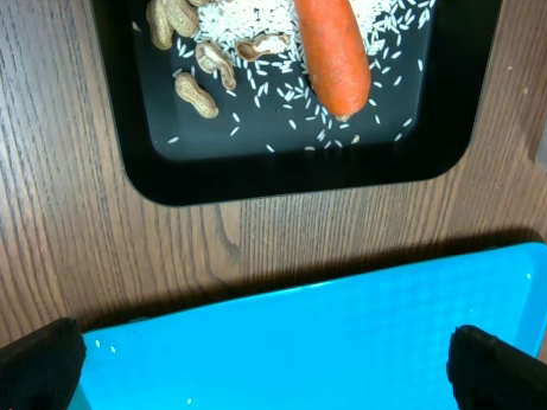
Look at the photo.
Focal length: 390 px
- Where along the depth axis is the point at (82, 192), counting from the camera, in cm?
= 22.5
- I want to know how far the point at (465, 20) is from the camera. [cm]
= 20.3
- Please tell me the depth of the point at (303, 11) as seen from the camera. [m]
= 0.185
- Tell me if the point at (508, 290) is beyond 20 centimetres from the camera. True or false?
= true
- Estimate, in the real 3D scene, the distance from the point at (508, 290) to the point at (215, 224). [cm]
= 26.6
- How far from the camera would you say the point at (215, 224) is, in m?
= 0.253
